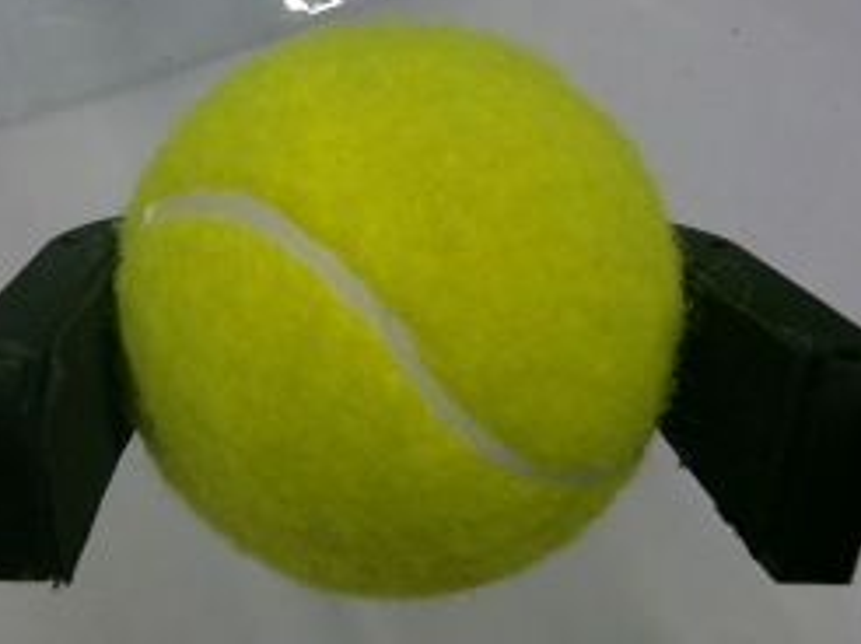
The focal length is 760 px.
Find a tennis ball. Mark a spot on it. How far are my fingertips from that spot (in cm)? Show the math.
Where the fingertips would meet: at (381, 267), depth ≈ 11.2 cm
Tennis ball: at (400, 302), depth ≈ 6.4 cm
Forward = object depth − fingertip depth = 6.4 − 11.2 = -4.8 cm
Right of the fingertips ≈ -0.2 cm
Down from the fingertips ≈ 0.0 cm
Total distance = √(forward² + right² + down²) = √((-4.8)² + (-0.2)² + 0.0²) = 4.8 cm
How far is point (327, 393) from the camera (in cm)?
6.6
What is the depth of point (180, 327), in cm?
7.2
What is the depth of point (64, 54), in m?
0.222
